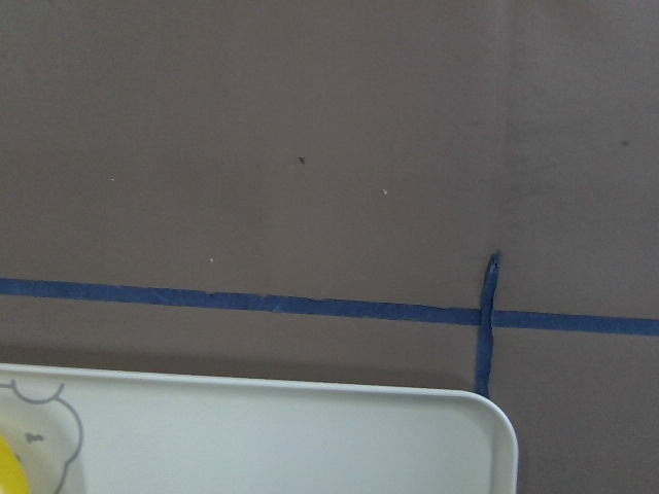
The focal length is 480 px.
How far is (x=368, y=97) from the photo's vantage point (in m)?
0.29

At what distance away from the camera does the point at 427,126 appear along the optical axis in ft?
0.95

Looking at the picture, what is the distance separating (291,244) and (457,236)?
3.93 inches

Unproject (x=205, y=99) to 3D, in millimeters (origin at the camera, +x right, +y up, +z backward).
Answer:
(-76, 91, -291)

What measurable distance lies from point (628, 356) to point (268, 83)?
272mm

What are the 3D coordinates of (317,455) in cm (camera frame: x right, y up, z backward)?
(-0.7, -12.0, -28.0)

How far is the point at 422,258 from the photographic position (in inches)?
11.31

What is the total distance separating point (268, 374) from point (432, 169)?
0.516 feet

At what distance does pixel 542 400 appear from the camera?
11.19 inches

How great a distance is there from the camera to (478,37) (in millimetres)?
293

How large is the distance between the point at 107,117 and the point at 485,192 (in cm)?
23.3

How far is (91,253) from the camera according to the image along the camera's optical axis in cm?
28.7

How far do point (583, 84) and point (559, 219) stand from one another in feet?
0.28

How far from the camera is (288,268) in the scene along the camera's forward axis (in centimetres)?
28.7

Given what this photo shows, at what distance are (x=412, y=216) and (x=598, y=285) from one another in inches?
4.69

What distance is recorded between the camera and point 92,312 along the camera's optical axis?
28.5cm

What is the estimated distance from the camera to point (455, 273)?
0.29 m

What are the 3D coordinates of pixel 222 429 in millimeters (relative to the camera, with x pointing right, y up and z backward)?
(-63, -106, -281)
